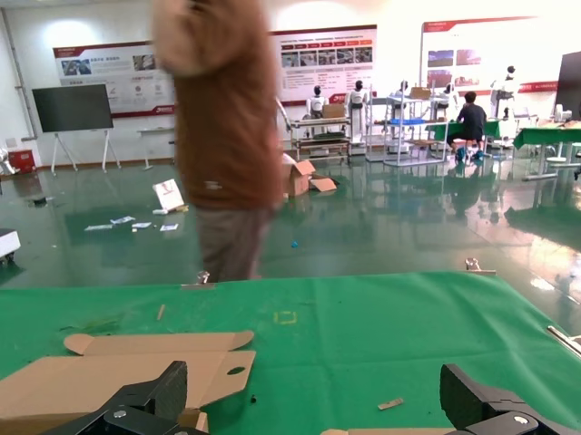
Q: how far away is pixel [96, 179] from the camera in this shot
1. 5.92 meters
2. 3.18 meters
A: 1.
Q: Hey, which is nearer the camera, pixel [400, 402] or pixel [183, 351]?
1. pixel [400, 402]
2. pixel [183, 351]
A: 1.
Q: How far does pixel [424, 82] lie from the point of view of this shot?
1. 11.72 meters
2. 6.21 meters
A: 2.
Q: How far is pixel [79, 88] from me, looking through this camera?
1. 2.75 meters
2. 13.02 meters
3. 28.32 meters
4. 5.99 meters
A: 4.
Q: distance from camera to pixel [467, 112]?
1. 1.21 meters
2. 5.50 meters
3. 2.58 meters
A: 2.
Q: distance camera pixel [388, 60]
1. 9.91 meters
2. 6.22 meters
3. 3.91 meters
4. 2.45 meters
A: 2.
